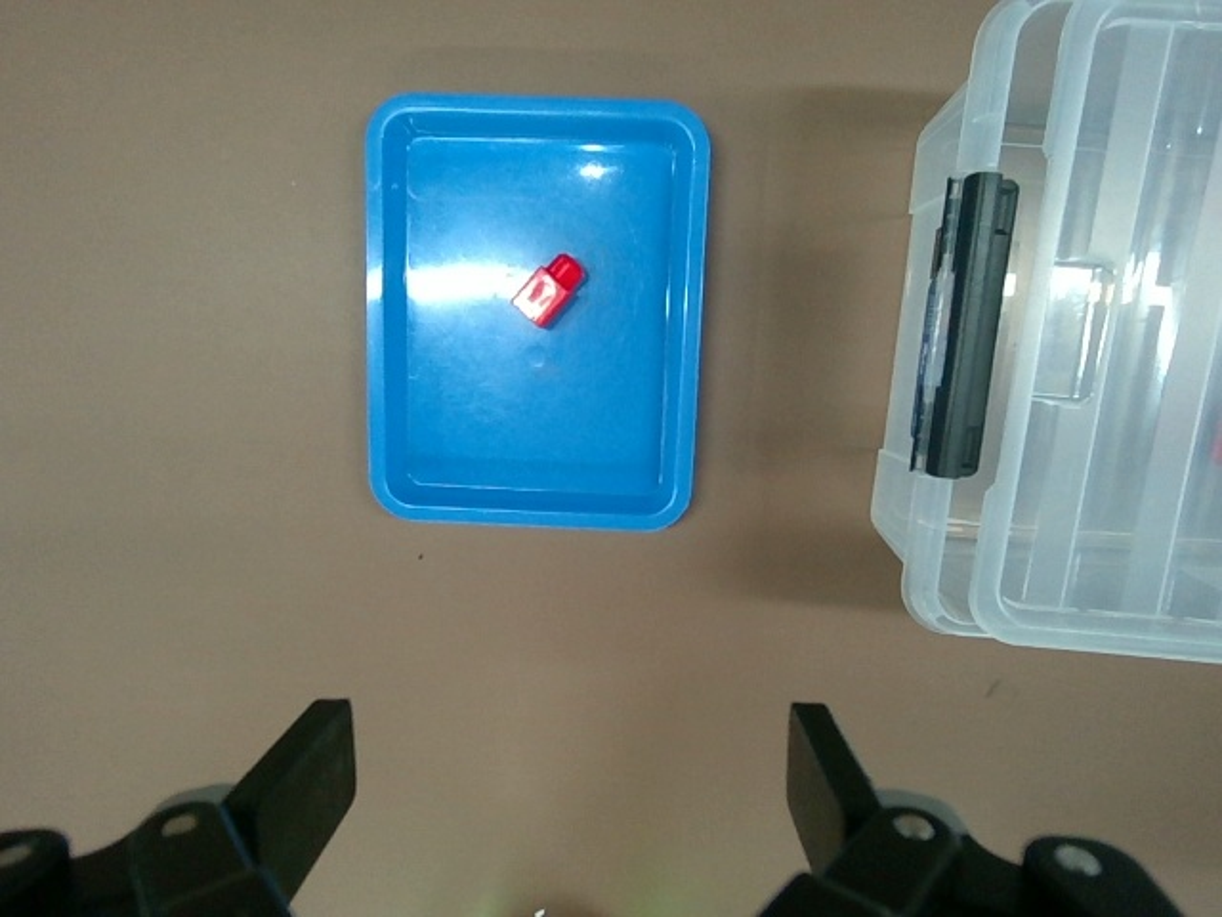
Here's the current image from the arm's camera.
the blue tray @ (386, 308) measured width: 26.6 centimetres
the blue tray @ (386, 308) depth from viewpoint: 59.1 centimetres
